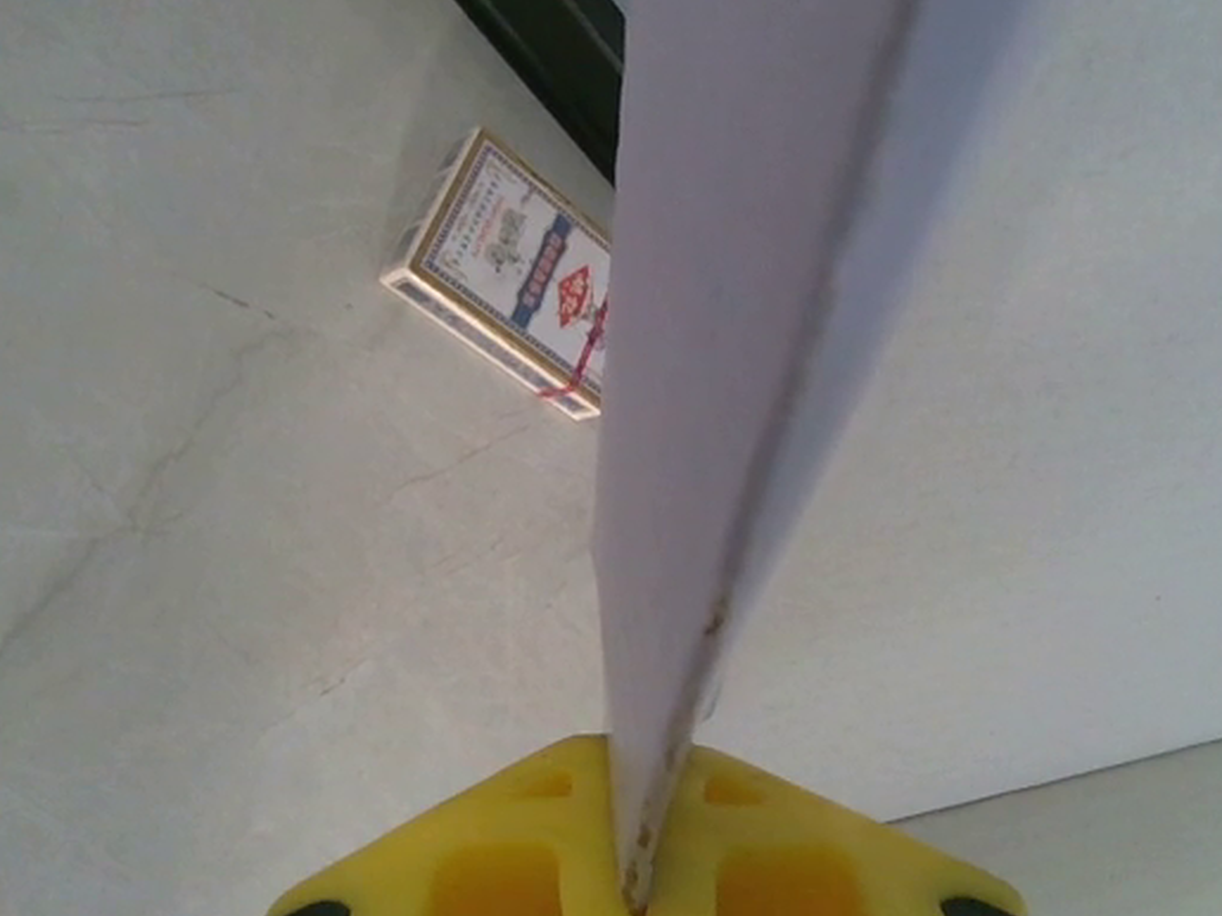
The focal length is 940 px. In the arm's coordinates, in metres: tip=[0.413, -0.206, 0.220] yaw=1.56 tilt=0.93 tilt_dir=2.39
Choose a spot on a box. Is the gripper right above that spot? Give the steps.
Box: at (501, 264)
Going straight down, the gripper lands at: (123, 688)
Gap right in the image ≈ 0.096 m
Gap up in the image ≈ 0.130 m
Image right, in the arm's axes = (cos(yaw), sin(yaw)) = (cos(1.56), sin(1.56)) = (0.011, 1.000)
Image up, in the arm's axes = (-sin(yaw), cos(yaw)) = (-1.000, 0.011)
Move = gap right · image right + gap up · image up = 0.096 · (0.011, 1.000) + 0.130 · (-1.000, 0.011) = (-0.129, 0.097) m
Target = tip + move = (0.413, -0.206) + (-0.129, 0.097) = (0.284, -0.109) m
Length of the move = √((-0.129)² + 0.097²) = 0.161 m
Lined up (within 0.02 m)? 0.161 ≥ 0.02, so no
